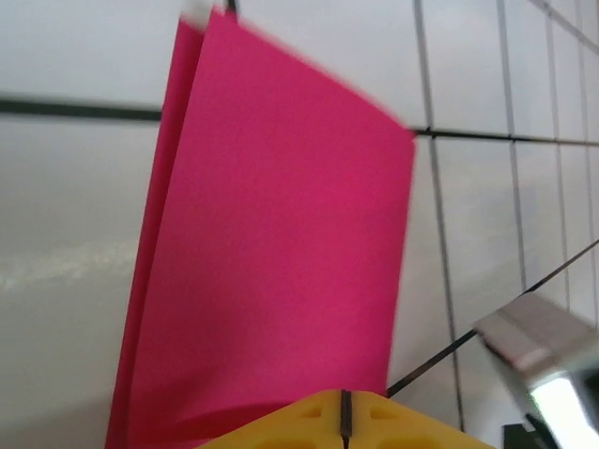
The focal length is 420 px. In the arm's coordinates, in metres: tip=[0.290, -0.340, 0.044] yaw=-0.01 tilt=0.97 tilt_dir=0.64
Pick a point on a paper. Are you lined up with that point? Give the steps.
Paper: at (267, 304)
Going straight down, the gripper lands at: (251, 388)
Error right in the image ≈ 0.005 m
Error up in the image ≈ 0.023 m
Image right, in the arm's axes = (cos(yaw), sin(yaw)) = (cos(-0.01), sin(-0.01)) = (1.000, -0.010)
Image up, in the arm's axes = (-sin(yaw), cos(yaw)) = (0.010, 1.000)
Move = error right × image right + error up × image up = 0.005 × (1.000, -0.010) + 0.023 × (0.010, 1.000) = (0.005, 0.023) m
Goal = tip + move = (0.290, -0.340) + (0.005, 0.023) = (0.295, -0.317) m
Length of the move = √(0.005² + 0.023²) = 0.024 m
Lined up (within 0.02 m)? 0.024 ≥ 0.02, so no
